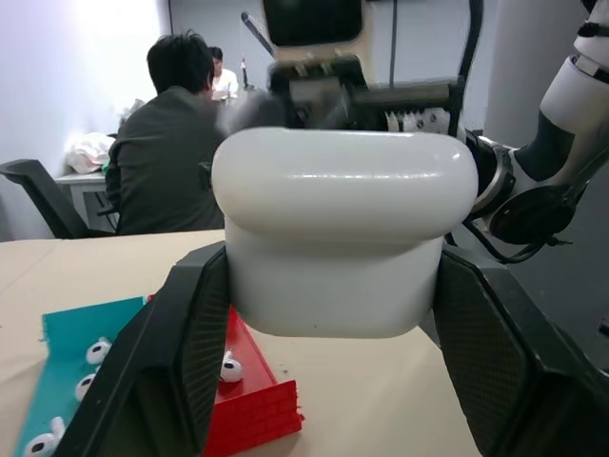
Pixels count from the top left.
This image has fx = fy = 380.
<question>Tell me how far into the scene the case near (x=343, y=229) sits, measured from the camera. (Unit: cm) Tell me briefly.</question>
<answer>About 7.5 cm.</answer>
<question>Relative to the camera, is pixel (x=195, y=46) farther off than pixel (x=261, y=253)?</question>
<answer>Yes.</answer>
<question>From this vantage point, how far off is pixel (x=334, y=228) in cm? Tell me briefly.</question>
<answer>Approximately 7.5 cm.</answer>
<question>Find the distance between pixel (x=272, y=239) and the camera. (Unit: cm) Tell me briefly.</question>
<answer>Roughly 8.1 cm.</answer>
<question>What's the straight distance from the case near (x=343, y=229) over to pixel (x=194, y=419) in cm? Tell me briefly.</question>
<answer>Roughly 4.5 cm in a straight line.</answer>
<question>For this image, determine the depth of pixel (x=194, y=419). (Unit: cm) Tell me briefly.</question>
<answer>I'd estimate 6.6 cm.</answer>
